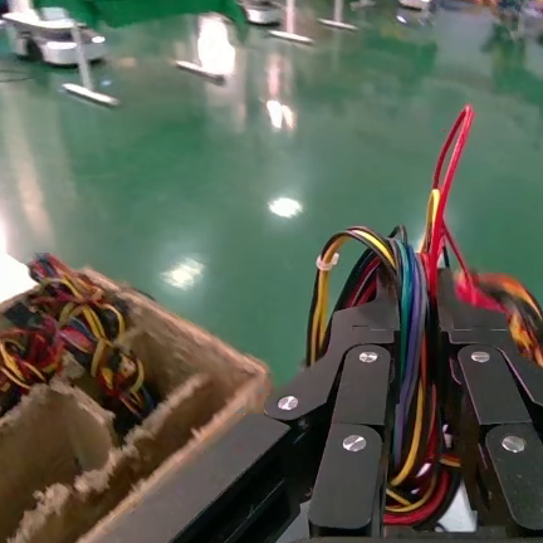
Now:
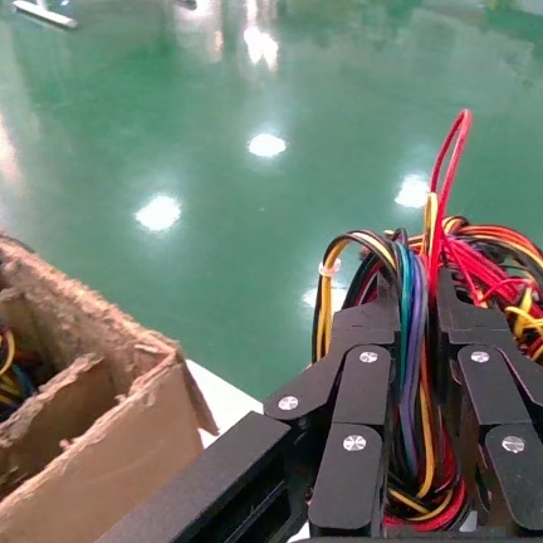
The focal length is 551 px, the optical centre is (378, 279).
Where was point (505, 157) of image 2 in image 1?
[516, 214]
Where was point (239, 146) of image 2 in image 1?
[261, 208]
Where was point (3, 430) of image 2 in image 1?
[146, 425]
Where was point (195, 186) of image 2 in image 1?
[219, 244]
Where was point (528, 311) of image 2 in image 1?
[518, 331]
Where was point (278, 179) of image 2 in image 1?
[296, 236]
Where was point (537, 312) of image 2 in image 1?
[524, 334]
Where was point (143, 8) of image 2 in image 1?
[176, 85]
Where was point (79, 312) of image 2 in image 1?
[192, 343]
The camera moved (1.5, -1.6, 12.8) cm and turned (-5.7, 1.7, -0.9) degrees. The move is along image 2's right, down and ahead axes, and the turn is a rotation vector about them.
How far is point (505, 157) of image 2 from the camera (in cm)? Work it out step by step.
In image 1: (516, 214)
Lens distortion: small
Corrected for the turn = (516, 214) rotated by (5.7, -1.7, 0.9) degrees = (502, 160)
Disparity in x = 502 - 505 = -3 px, too small to triangulate
Depth by eye ~ 251.8 cm
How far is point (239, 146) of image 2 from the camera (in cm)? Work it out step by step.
In image 1: (261, 208)
Lens distortion: small
Corrected for the turn = (261, 208) rotated by (5.7, -1.7, 0.9) degrees = (243, 149)
Disparity in x = 243 - 239 = 4 px, too small to triangulate
Depth by eye ~ 232.5 cm
